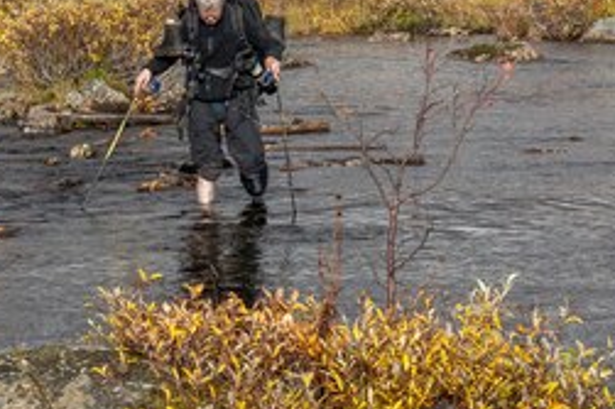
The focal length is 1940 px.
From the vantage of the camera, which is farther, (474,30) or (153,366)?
(474,30)

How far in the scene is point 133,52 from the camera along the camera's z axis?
2915 cm

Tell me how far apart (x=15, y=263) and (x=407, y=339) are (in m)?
8.29

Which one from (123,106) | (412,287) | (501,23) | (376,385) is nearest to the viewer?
(376,385)

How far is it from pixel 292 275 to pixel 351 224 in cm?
288

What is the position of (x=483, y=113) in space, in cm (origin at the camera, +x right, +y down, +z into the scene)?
(243, -126, 2698)

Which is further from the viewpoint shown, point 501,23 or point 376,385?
point 501,23

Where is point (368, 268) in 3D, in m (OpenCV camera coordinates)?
(0.47, 0.49, 15.17)

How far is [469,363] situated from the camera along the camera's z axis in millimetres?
7557

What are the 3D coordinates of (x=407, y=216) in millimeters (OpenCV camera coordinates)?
(930, 111, 18150)

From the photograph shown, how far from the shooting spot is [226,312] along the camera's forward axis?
796 centimetres

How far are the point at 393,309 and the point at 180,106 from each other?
31.7ft

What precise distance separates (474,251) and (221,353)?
8.55m

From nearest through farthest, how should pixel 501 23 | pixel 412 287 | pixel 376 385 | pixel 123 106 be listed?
pixel 376 385, pixel 412 287, pixel 123 106, pixel 501 23

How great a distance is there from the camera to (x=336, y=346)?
7564mm

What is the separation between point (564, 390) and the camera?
299 inches

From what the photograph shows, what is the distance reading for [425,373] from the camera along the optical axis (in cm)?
746

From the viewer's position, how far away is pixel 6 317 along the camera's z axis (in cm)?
1313

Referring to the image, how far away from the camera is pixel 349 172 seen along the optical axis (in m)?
21.1

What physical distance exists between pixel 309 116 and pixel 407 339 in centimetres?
1944

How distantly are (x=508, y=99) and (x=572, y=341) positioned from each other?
17.0 meters

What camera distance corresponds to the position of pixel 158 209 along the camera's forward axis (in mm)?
18248

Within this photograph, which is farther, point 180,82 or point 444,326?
point 180,82
